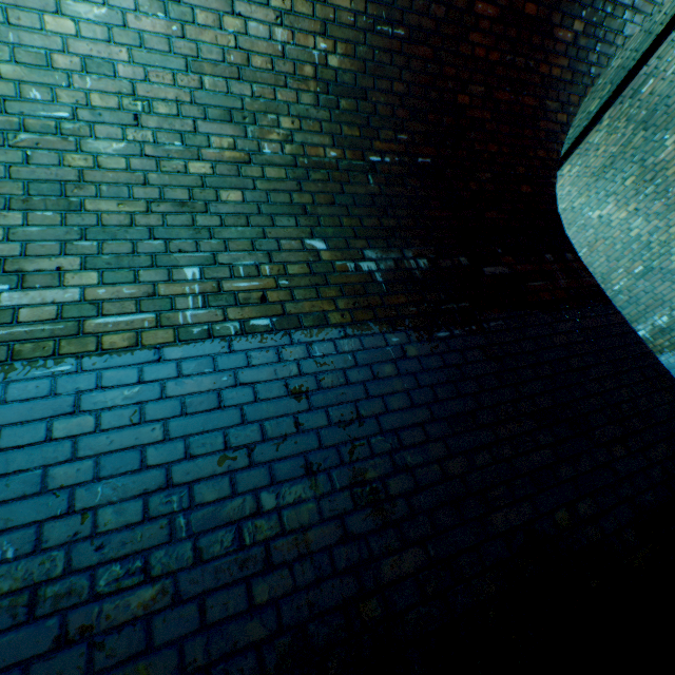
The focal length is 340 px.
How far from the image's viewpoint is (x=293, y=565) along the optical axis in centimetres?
126

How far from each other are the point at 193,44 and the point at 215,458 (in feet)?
8.03

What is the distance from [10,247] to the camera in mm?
1609

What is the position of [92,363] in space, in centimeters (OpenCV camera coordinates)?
(-106, 11, 146)

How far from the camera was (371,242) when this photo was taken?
2.34 metres

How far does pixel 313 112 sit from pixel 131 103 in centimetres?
115

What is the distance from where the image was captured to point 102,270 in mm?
1689

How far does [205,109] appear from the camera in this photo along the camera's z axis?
214 centimetres

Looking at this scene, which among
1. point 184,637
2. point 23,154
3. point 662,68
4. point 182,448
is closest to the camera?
point 184,637

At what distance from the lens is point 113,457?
130 centimetres

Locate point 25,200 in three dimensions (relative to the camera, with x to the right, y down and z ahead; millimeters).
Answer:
(-1584, -694, 1716)

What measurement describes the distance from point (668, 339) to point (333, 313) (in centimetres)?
722

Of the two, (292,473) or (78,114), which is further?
(78,114)

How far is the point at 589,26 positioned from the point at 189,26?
3.61 m

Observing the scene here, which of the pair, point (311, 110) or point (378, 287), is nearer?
point (378, 287)

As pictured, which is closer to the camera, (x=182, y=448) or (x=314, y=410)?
(x=182, y=448)

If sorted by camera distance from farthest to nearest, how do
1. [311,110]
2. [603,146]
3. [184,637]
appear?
[603,146] > [311,110] > [184,637]

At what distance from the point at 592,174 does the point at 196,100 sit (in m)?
5.76

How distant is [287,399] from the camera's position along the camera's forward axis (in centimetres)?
161

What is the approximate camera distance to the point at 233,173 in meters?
2.16

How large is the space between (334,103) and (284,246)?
124 centimetres

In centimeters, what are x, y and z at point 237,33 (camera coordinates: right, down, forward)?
(-64, -196, 218)

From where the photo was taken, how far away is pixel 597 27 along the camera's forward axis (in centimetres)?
322
